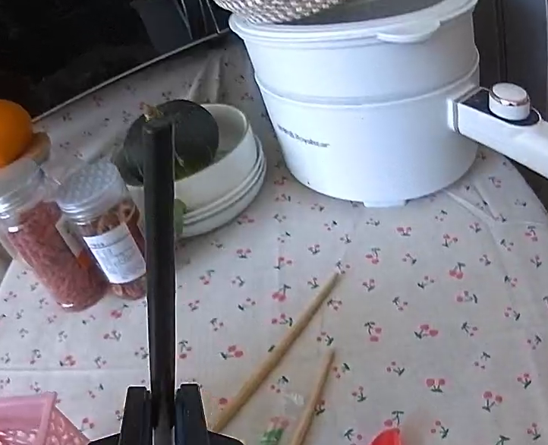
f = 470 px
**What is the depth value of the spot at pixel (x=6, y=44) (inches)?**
18.0 in

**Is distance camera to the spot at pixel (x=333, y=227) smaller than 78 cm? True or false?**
true

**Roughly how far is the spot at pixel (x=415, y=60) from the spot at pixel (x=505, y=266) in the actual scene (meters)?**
0.176 m

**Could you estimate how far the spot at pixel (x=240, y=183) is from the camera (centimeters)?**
44.3 cm

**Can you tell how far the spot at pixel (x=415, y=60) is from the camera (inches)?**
13.1 in

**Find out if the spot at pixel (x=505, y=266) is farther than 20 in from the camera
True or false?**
false

